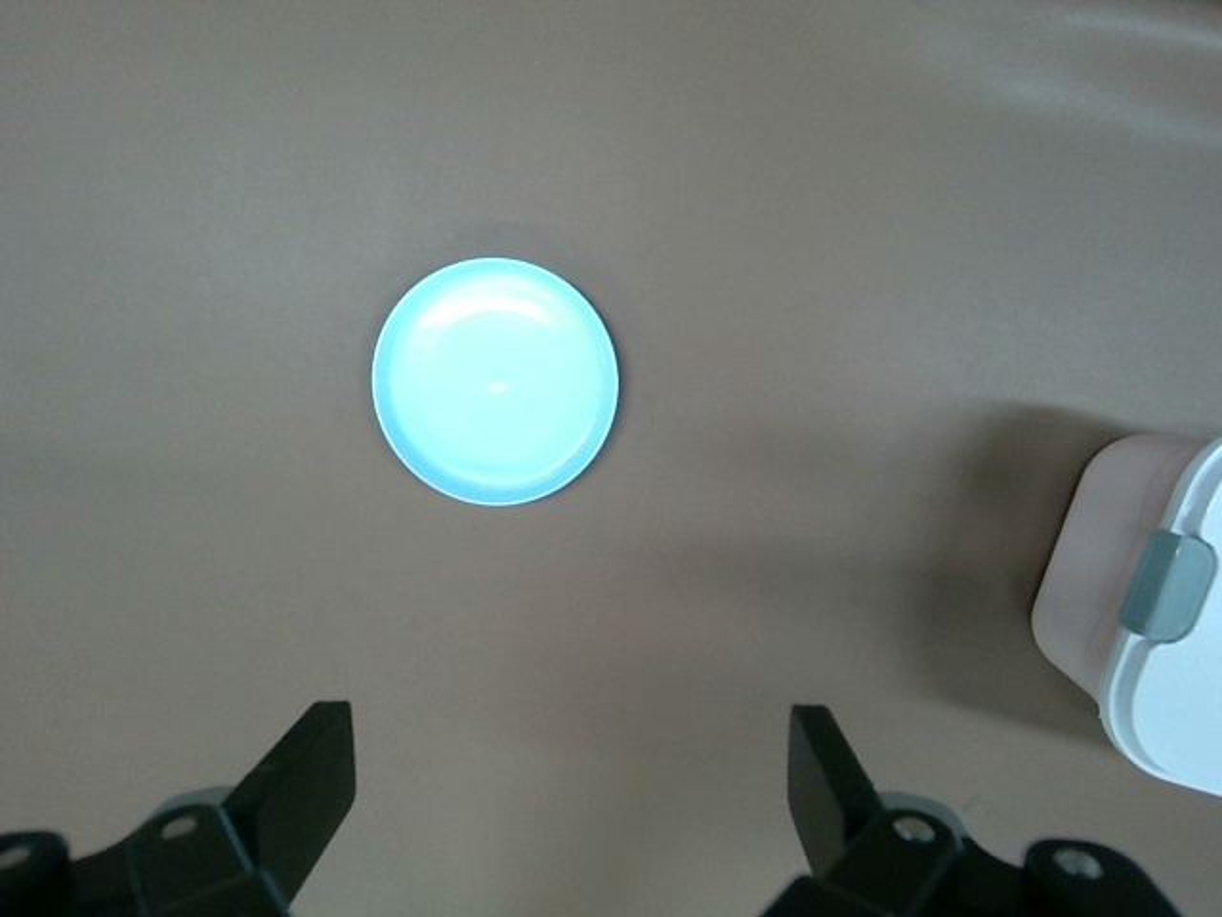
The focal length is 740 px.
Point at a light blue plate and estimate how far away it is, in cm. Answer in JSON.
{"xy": [497, 383], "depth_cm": 56.9}
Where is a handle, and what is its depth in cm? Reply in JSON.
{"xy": [1154, 612], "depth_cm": 43.9}
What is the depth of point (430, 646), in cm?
60.8
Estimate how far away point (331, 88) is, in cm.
54.4
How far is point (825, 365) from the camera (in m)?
0.572
